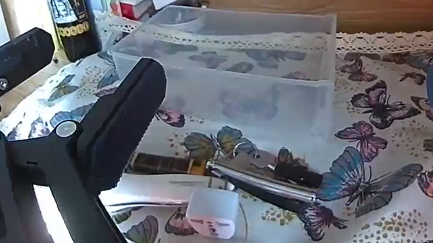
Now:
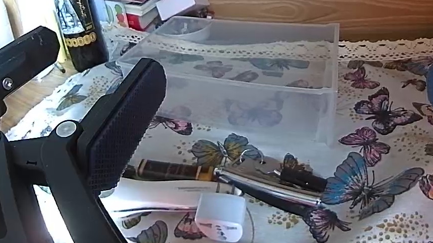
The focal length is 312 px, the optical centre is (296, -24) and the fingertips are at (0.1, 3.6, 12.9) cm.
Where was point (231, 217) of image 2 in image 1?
[223, 213]
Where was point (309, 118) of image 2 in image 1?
[306, 111]
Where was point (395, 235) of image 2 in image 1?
[393, 233]
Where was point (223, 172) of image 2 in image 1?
[216, 166]
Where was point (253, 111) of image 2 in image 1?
[248, 104]
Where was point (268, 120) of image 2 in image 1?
[264, 113]
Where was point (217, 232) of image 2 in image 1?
[209, 229]
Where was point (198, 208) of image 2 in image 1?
[190, 203]
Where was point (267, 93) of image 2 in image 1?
[263, 85]
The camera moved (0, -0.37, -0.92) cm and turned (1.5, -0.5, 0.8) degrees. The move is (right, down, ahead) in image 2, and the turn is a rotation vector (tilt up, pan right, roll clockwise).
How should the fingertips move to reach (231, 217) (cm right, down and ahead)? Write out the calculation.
In image 1: (223, 213)
Lens distortion: too large to triangulate
Estimated depth ≈ 17.4 cm
Right of the camera ≈ -4.8 cm
Down from the camera ≈ 17.7 cm
From the fingertips = (right, down, depth) - fingertips = (-4.8, 17.7, 17.4) - (0.1, 3.6, 12.9) = (-4.9, 14.1, 4.5) cm
Between the fingers? no
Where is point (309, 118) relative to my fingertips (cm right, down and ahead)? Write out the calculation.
In image 1: (306, 111)
Lens distortion: too large to triangulate
Estimated depth ≈ 29.3 cm
Right of the camera ≈ 1.4 cm
Down from the camera ≈ 14.4 cm
From the fingertips = (right, down, depth) - fingertips = (1.4, 14.4, 29.3) - (0.1, 3.6, 12.9) = (1.3, 10.8, 16.4) cm
Between the fingers? no
